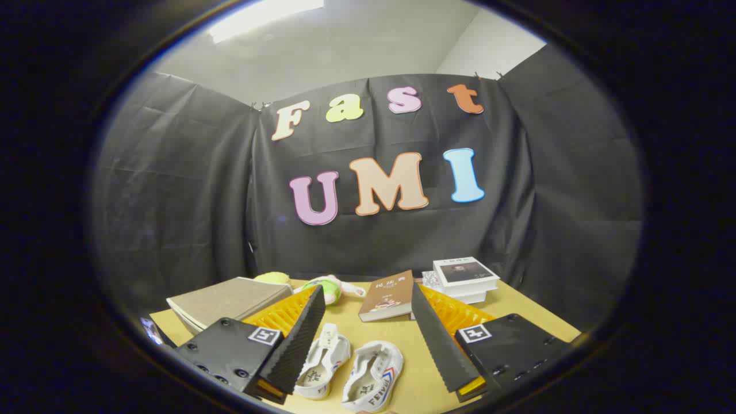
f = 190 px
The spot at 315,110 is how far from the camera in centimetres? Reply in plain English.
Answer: 105 centimetres, roughly.
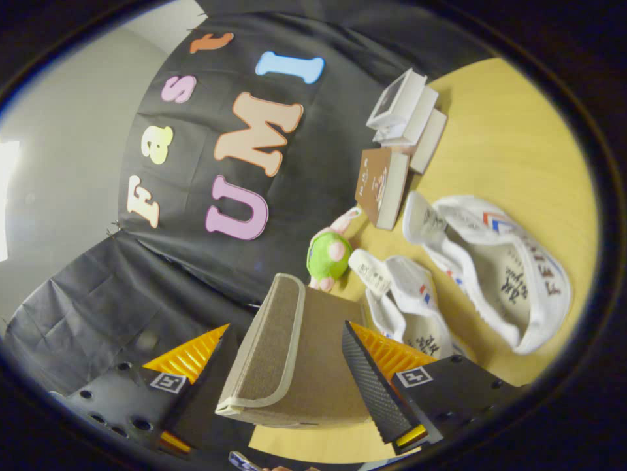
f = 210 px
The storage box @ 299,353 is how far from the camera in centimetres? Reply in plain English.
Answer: 21 centimetres, roughly.
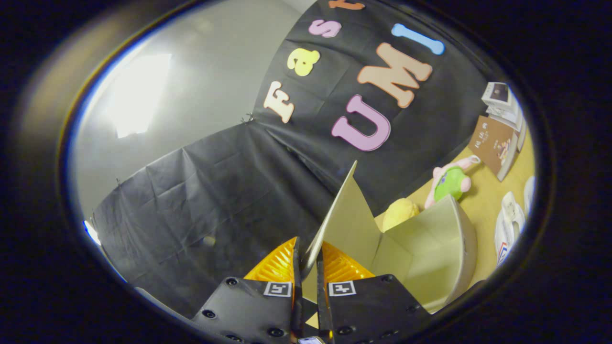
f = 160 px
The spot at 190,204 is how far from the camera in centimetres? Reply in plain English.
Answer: 68 centimetres, roughly.
